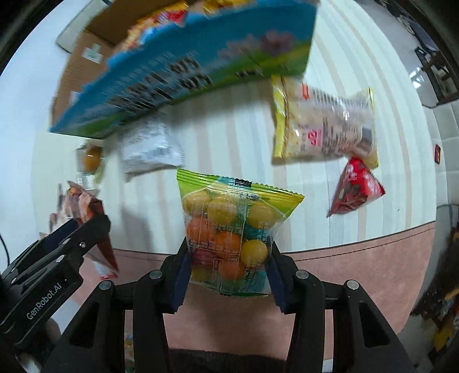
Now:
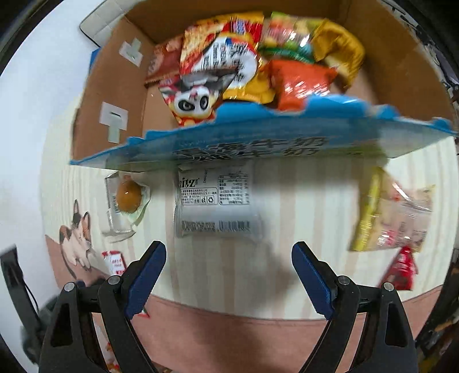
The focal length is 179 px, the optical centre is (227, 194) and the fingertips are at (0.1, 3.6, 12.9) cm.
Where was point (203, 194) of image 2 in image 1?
[135, 136]
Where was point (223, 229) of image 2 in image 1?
[149, 159]
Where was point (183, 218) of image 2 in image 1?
[124, 160]
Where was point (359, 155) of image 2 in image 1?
[257, 75]
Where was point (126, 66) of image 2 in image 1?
[88, 64]
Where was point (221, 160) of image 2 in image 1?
[149, 109]
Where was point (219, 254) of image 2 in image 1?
[154, 189]
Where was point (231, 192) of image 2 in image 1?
[152, 128]
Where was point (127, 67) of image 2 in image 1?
[89, 65]
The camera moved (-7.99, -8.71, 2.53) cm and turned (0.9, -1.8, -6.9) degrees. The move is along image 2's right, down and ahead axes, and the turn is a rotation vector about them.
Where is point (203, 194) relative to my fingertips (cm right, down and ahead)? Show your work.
Same point in image 1: (135, 136)
Lens distortion: too large to triangulate
Depth ≈ 19.4 cm
Right of the camera = (x − centre x) × depth ÷ focal length = (203 − 227) × 19.4 ÷ 179 = -2.6 cm
Down from the camera = (y − centre y) × depth ÷ focal length = (194 − 194) × 19.4 ÷ 179 = 0.0 cm
Offset = (right, down, depth) − fingertips = (-2.6, 0.0, 19.4) − (0.1, 3.6, 12.9) = (-2.7, -3.6, 6.5) cm
Between the fingers? no
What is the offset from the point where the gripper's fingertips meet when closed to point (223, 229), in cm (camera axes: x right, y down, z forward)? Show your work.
Same point in image 1: (149, 159)
Lens distortion: small
With the camera's turn undone = (149, 159) rotated by (-0.9, 1.8, 6.9) degrees = (160, 154)
Disparity in y = 154 − 229 = -75 px
Pixels from centre = 154 − 194 = -40 px
Depth = (focal length × move down − pixels from centre × move ahead) ÷ disparity = (179 × (-8.71) − (-40) × 2.53) ÷ (-75) = (-1559.09 − (-101.2)) ÷ (-75) = -1457.89 ÷ (-75) = 19.4 cm
Right of the camera = (x − centre x) × depth ÷ focal length = (223 − 227) × 19.4 ÷ 179 = -0.4 cm
Down from the camera = (y − centre y) × depth ÷ focal length = (229 − 194) × 19.4 ÷ 179 = 3.8 cm
Offset = (right, down, depth) − fingertips = (-0.4, 3.8, 19.4) − (0.1, 3.6, 12.9) = (-0.5, 0.2, 6.5) cm
Between the fingers? no
